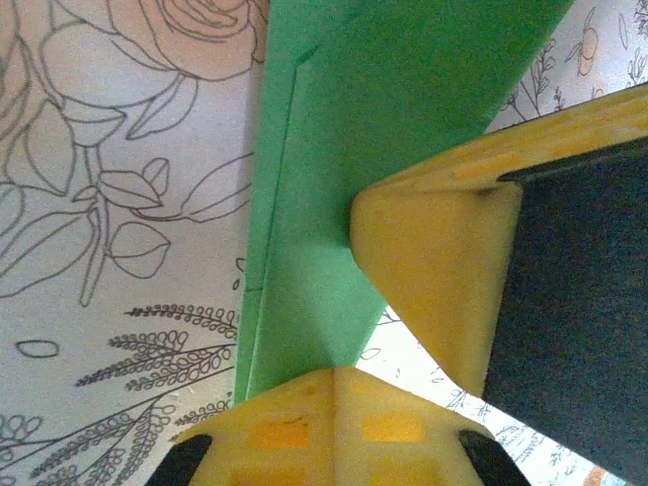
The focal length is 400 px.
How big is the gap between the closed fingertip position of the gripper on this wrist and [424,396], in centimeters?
4.2

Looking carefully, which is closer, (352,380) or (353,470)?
(353,470)

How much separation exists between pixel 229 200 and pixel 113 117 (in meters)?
0.02

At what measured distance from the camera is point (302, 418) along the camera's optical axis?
69mm

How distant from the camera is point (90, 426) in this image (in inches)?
2.64

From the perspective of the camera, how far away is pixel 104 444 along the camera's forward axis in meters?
0.07

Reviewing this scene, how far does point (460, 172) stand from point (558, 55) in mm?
82

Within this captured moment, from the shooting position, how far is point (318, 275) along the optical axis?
84 mm

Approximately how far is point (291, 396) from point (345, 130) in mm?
53

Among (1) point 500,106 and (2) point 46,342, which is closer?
(2) point 46,342

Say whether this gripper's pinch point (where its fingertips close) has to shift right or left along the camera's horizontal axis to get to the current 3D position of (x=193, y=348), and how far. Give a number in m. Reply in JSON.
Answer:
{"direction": "left", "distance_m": 0.027}

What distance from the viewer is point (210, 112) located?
65 mm

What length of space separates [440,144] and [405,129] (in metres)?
0.01

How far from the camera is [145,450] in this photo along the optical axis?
0.242 ft

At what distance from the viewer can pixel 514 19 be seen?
91mm

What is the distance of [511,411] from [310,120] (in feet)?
0.20

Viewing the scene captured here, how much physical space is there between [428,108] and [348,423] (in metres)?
0.07

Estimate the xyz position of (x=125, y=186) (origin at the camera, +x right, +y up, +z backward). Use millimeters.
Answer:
(-31, 9, -61)

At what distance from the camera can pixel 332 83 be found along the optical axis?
0.241 feet

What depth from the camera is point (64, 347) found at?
0.202 feet

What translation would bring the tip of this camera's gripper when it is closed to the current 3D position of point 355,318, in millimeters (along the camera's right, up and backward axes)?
(5, 17, 1)

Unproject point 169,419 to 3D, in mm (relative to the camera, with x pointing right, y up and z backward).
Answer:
(-30, -34, -75)

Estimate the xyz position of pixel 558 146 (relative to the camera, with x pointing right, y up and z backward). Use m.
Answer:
(0.034, 0.014, -0.057)

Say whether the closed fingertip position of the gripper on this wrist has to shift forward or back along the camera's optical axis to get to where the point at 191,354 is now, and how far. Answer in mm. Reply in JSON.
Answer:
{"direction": "back", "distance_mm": 20}
